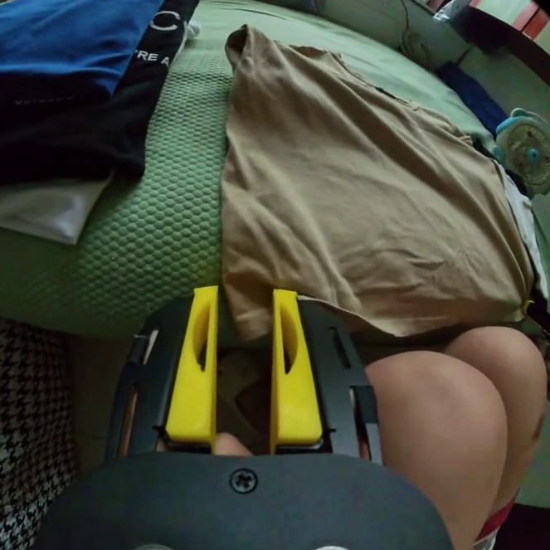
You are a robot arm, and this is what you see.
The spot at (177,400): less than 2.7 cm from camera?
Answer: No
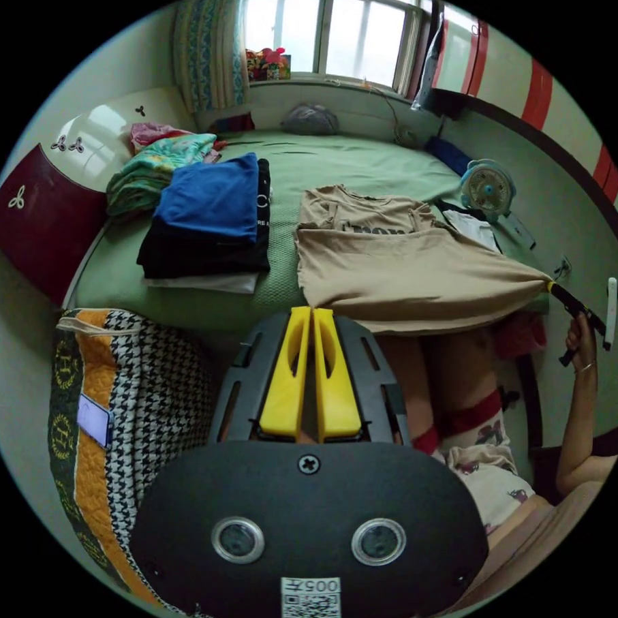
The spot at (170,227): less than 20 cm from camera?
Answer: No
